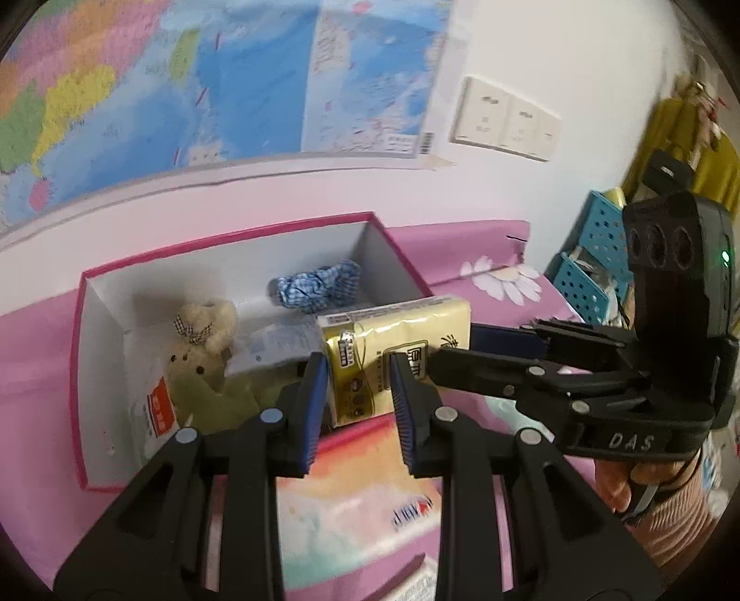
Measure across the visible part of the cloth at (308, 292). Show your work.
Physical size ≈ 8.0 cm
Endpoints: (280, 300), (359, 279)
Apparent size = √((359 - 280)² + (300 - 279)²) = 82 px
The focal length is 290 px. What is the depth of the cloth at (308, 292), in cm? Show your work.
Distance from the camera = focal length · physical size / apparent size = 290 · 8.0 / 82 = 28.3 cm
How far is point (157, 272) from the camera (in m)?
0.200
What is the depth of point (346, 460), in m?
0.163
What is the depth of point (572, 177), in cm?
45.8
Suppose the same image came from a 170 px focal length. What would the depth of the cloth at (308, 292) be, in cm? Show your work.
Distance from the camera = focal length · physical size / apparent size = 170 · 8.0 / 82 = 16.6 cm
